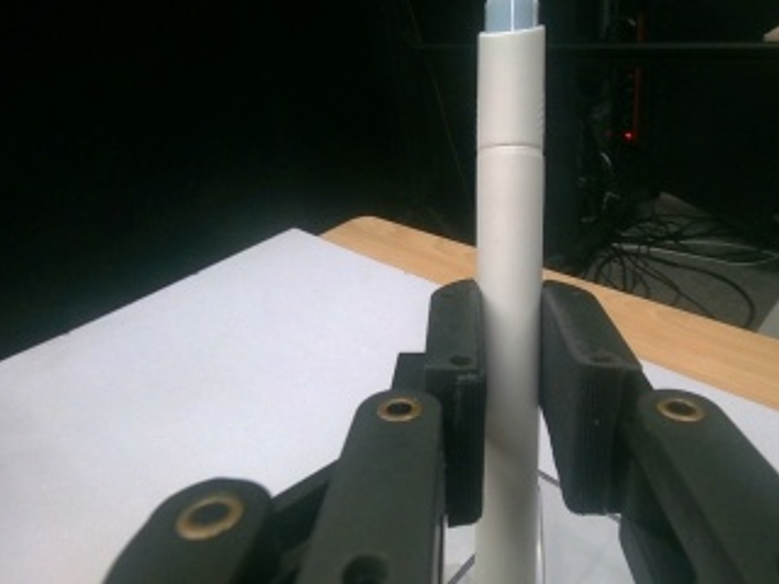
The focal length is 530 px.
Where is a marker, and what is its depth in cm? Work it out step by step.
Location: (512, 183)
Edge pixels: (483, 292), (539, 292)
Size in the image = 539 - 483 = 56 px
Physical size ~ 1.0 cm
Distance = focal length * physical size / size in the image = 530 * 1.0 / 56 = 9.5 cm
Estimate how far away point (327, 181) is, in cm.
120.4
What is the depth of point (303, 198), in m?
1.126
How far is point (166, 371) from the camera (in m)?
0.420
